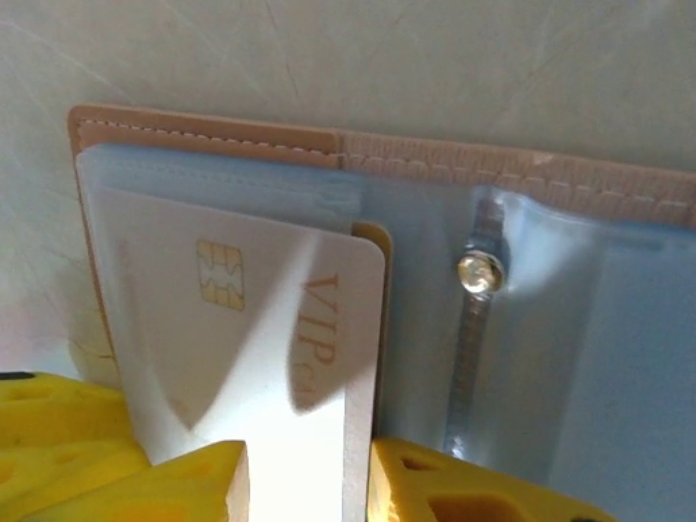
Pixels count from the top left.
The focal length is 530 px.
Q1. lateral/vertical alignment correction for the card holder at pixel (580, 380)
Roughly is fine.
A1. 0.04 m to the right / 0.02 m up

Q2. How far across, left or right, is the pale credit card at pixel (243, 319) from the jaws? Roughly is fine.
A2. 0.01 m to the left

